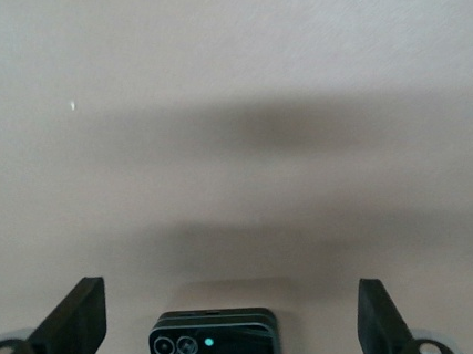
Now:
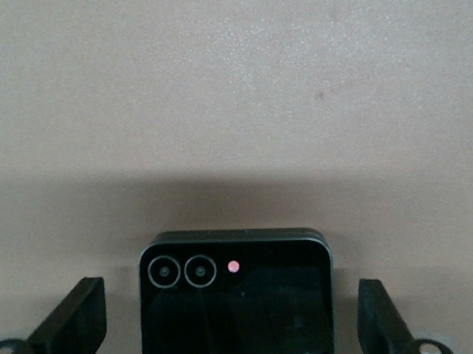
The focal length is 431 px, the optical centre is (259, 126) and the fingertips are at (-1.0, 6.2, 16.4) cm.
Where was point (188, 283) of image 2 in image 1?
out of view
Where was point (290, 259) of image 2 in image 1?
[246, 337]
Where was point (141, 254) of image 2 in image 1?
[148, 336]
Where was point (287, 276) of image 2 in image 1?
[245, 347]
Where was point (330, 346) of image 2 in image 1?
out of view
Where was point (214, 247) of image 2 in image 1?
[194, 330]
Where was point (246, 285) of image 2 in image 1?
out of view
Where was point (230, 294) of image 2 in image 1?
out of view
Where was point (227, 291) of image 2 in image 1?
out of view
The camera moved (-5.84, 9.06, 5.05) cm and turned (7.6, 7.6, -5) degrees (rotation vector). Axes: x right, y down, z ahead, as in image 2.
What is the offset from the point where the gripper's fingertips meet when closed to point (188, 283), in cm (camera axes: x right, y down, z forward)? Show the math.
Match in image 1: out of view, so can't triangulate
Estimated depth ≈ 15.5 cm
Right of the camera = (x - centre x) × depth / focal length = (188 - 259) × 15.5 / 431 = -2.6 cm
Down from the camera = (y - centre y) × depth / focal length = (283 - 126) × 15.5 / 431 = 5.6 cm
From the fingertips = (right, down, depth) - fingertips = (-2.6, 5.6, 15.5) - (-1.0, 6.2, 16.4) = (-1.6, -0.6, -0.9) cm
Would closing now pinch that exact spot? yes
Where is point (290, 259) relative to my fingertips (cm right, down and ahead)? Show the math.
Match in image 1: (246, 337)
Lens distortion: small
With the camera's turn undone = (246, 337) rotated by (-7.6, -7.6, 5) degrees = (162, 413)
Disparity in y = 413 - 259 = 154 px
Pixels from centre = 413 - 126 = 287 px
Depth = (focal length × move down - pixels from centre × move ahead) / disparity = (431 × 9.06 - 287 × 5.05) / 154 = (3904.86 - 1449.35) / 154 = 2455.51 / 154 = 15.9 cm
Right of the camera = (x - centre x) × depth / focal length = (290 - 259) × 15.9 / 431 = 1.1 cm
Down from the camera = (y - centre y) × depth / focal length = (259 - 126) × 15.9 / 431 = 4.9 cm
From the fingertips = (right, down, depth) - fingertips = (1.1, 4.9, 15.9) - (-1.0, 6.2, 16.4) = (2.1, -1.3, -0.5) cm
Would closing now pinch that exact spot? maybe
